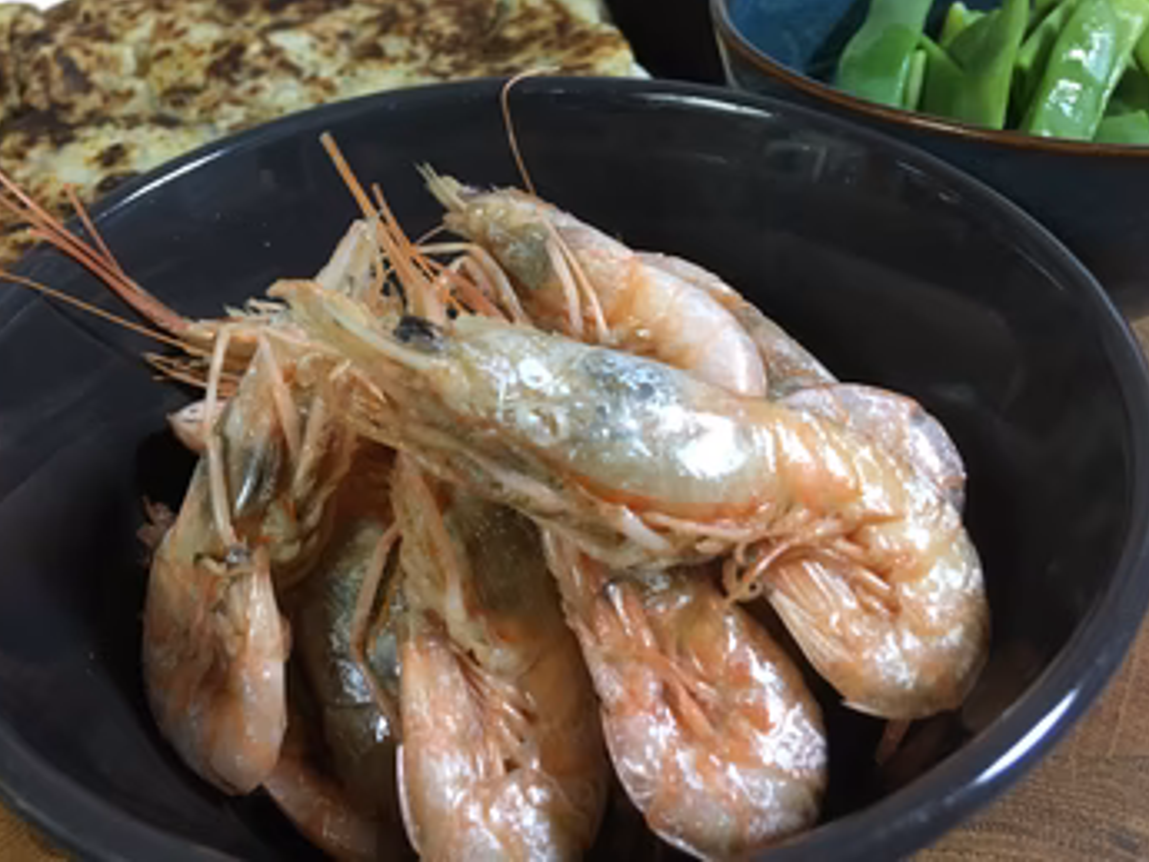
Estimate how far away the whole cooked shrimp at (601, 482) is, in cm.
16.1
